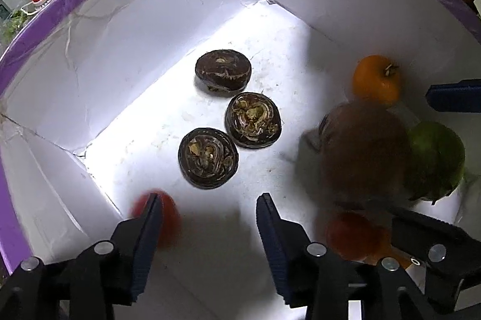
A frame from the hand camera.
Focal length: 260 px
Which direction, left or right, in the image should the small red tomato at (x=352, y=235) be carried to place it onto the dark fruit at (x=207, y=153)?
left
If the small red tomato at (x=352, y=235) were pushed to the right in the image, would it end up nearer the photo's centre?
no
